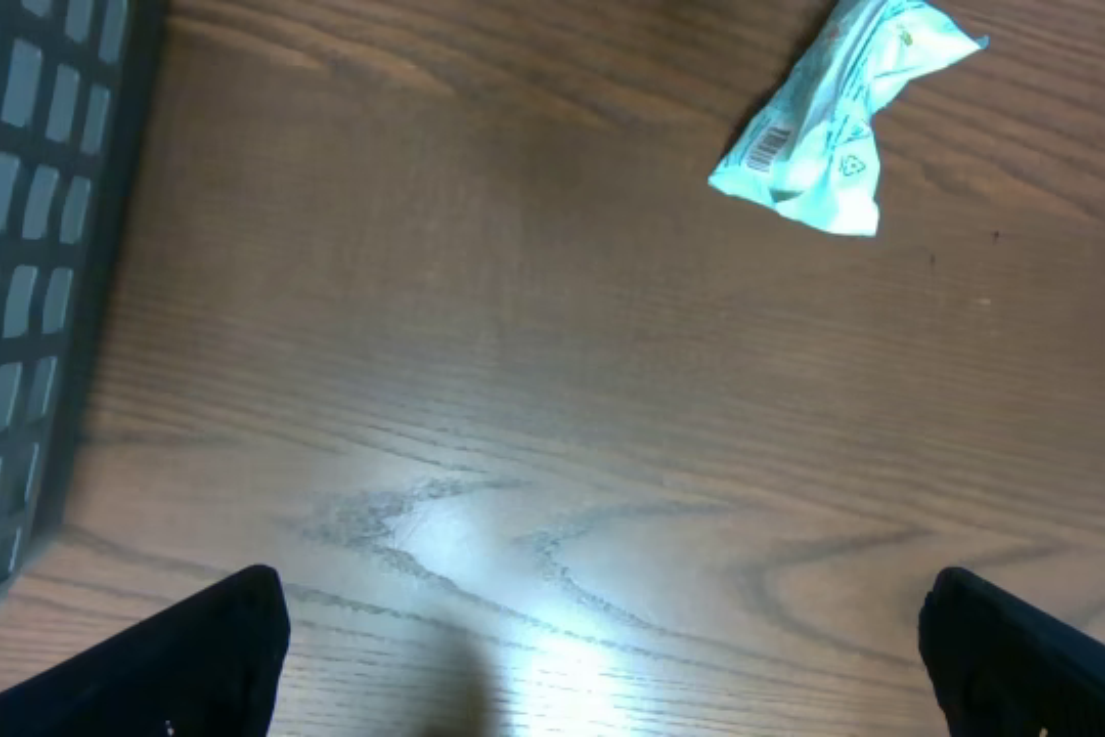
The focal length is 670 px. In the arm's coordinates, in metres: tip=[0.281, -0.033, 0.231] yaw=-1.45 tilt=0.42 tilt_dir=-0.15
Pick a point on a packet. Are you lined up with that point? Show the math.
Packet: pixel (799, 164)
Spot straight below the gripper: (543, 411)
Gap right in the picture ≈ 0.111 m
Gap up in the picture ≈ 0.115 m
Picture right, in the arm's axes = (cos(yaw), sin(yaw)) = (cos(-1.45), sin(-1.45)) = (0.121, -0.993)
Picture up, in the arm's axes = (-sin(yaw), cos(yaw)) = (0.993, 0.121)
Move = gap right * picture right + gap up * picture up = 0.111 * (0.121, -0.993) + 0.115 * (0.993, 0.121) = (0.128, -0.096) m
Target = tip + move = (0.281, -0.033) + (0.128, -0.096) = (0.409, -0.129) m
Distance to move = sqrt(0.128^2 + (-0.096)^2) = 0.160 m
Lined up (within 0.02 m)? 0.160 >= 0.02, so no
